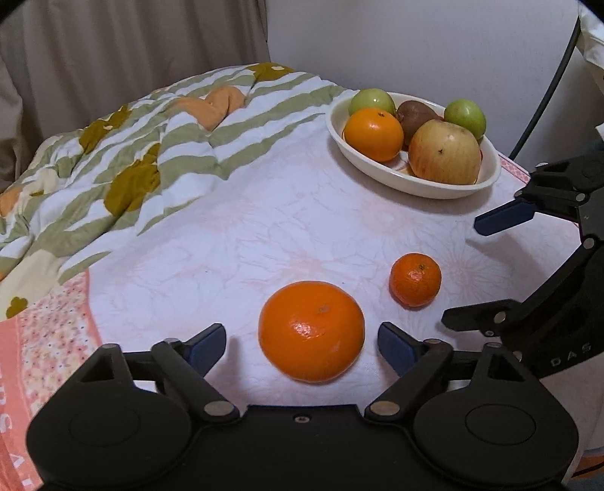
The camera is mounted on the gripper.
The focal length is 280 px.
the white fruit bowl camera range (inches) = 8.4
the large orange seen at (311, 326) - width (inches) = 2.2
